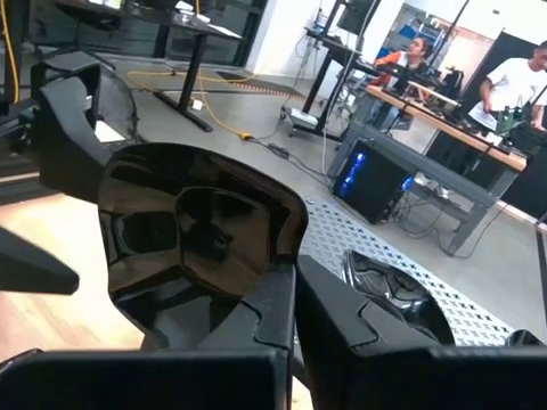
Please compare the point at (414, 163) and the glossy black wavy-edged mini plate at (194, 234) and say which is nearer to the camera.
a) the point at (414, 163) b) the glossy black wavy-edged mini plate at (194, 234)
b)
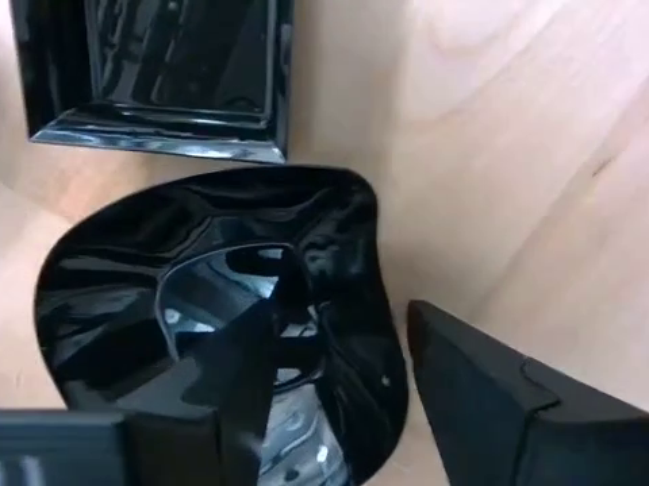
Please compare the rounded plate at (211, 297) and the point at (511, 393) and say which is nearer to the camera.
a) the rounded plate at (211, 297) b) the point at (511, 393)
b)
